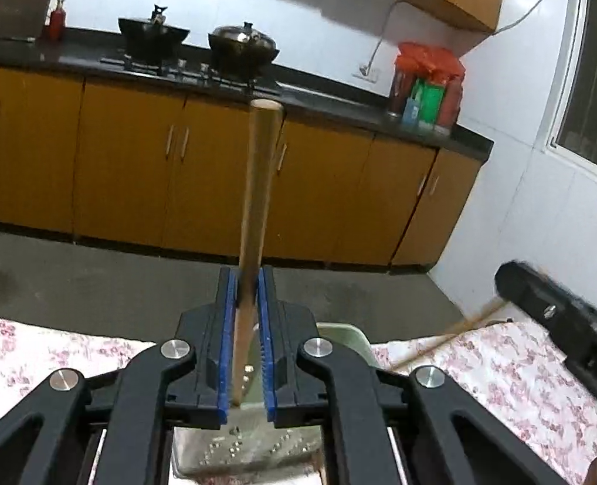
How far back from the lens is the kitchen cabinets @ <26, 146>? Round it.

Close to 41 inches.

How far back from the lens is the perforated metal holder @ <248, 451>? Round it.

Close to 10 inches.

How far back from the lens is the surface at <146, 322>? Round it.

Close to 46 inches.

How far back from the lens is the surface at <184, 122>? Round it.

Close to 48 inches.

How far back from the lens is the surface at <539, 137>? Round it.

Close to 59 inches.

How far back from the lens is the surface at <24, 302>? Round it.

Close to 39 inches.

